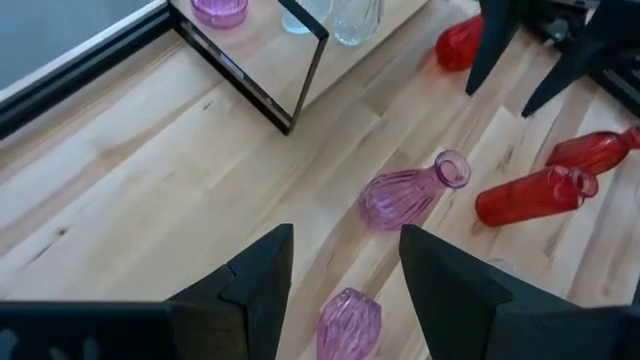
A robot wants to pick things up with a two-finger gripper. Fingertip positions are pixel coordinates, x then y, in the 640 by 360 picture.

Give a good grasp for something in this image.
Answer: [[539, 160], [567, 221]]

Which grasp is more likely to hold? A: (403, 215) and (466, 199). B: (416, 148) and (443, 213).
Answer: B

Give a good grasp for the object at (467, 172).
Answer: [[417, 148], [444, 213]]

